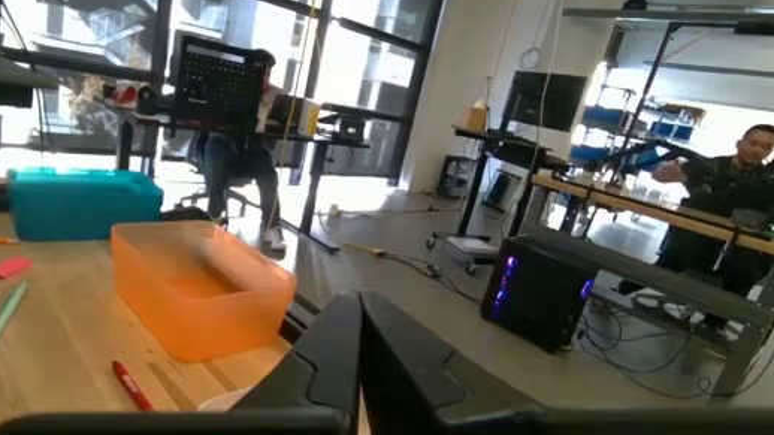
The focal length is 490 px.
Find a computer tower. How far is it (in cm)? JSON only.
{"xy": [541, 283], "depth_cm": 260.9}
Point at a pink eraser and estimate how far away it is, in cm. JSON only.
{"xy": [14, 265], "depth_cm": 52.7}
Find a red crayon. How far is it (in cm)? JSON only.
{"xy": [133, 390], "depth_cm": 36.9}
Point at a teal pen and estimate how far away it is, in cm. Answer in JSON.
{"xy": [14, 299], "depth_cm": 45.8}
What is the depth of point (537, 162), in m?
3.228
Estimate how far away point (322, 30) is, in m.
4.265
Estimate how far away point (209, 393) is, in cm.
39.3
